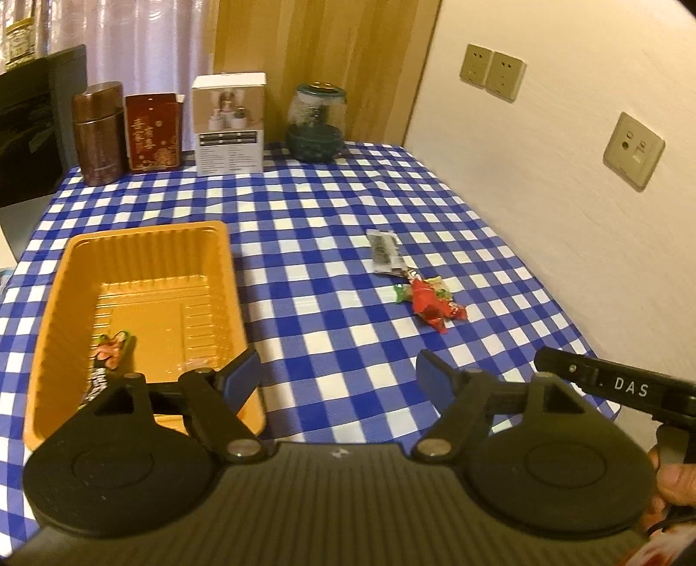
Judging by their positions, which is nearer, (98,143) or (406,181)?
(98,143)

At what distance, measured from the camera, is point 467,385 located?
8.9cm

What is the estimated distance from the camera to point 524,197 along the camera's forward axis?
510 millimetres

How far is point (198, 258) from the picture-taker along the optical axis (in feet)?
1.262

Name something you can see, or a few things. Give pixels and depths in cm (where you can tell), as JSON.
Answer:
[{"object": "red tin", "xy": [153, 133], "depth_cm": 50.4}, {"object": "glass jar", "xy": [316, 125]}, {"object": "black appliance", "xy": [30, 131]}, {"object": "orange plastic tray", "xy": [87, 271], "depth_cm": 31.8}, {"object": "white box", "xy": [229, 125], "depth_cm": 52.1}, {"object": "grey packet", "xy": [383, 249], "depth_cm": 45.8}]

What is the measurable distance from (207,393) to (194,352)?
265 mm

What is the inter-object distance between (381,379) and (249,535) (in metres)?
0.305

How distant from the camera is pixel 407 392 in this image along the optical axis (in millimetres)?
321

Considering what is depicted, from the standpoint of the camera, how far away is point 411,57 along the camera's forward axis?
0.659m

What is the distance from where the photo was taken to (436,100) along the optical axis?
68.3 centimetres

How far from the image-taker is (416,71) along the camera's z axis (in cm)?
68.9

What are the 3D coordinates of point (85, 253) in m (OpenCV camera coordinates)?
(-0.314, -0.027, 0.312)

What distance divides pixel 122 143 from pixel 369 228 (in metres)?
0.516

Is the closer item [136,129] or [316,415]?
[316,415]

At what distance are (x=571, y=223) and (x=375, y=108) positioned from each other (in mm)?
544

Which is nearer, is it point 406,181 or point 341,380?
point 341,380

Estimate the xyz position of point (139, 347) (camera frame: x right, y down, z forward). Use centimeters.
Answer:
(-21.7, 7.9, 30.1)

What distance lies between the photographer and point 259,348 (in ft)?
1.098
